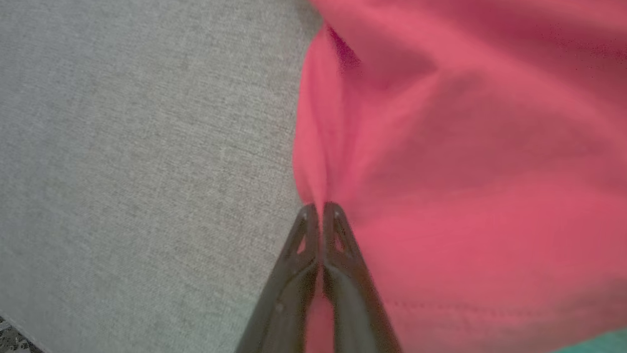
[request] Estimate the camera's range to pixel column 53, row 288. Answer in cm. Just the number.
[reply] 14.2
[request] Estimate the camera's range to pixel column 254, row 84. Answer in cm. Just the number.
[reply] 12.5
[request] Estimate the camera's range to pixel column 282, row 68. Answer in cm. Just the number.
[reply] 12.3
[request] Estimate the camera's range to pixel column 158, row 271. Answer in cm. Just the number.
[reply] 12.5
[request] Estimate the camera's range to pixel column 526, row 165. Answer in cm. Just the number.
[reply] 9.8
[request] Estimate the camera's range to pixel column 493, row 306. Answer in cm. Just the number.
[reply] 8.9
[request] Estimate the distance from the camera to pixel column 47, row 311. Answer in cm. Just the number.
[reply] 14.2
